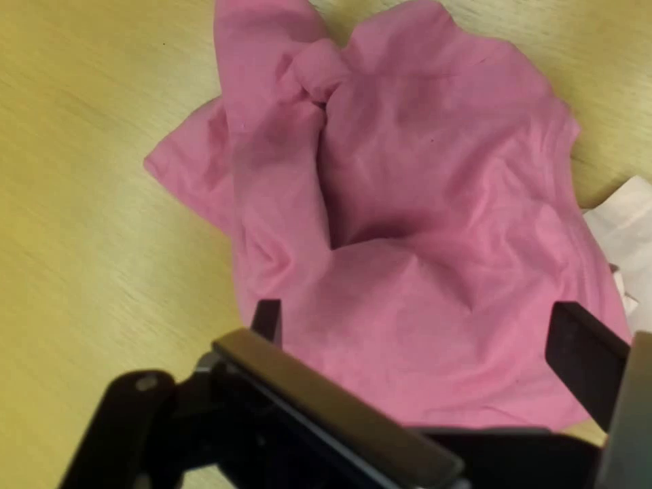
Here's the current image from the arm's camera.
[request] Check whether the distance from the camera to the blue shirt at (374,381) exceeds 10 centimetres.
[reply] I'd need a view that shows the blue shirt, and this one doesn't.
[request] Point to the pink shirt, then give the depth in cm.
[reply] (408,286), 25.9 centimetres
